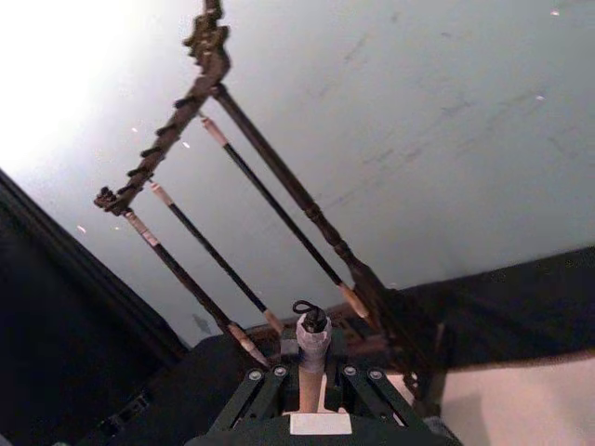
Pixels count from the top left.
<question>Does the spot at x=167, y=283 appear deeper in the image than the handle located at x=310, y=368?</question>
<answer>Yes</answer>
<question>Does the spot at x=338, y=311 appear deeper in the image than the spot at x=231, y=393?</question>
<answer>No</answer>
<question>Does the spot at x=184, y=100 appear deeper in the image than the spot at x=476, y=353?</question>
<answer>No</answer>
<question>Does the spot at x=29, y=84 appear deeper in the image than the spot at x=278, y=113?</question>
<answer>Yes</answer>
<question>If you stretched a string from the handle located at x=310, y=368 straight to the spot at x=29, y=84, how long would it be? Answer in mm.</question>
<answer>Straight line: 830 mm.</answer>
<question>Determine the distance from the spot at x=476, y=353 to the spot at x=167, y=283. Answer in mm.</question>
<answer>The distance is about 779 mm.</answer>
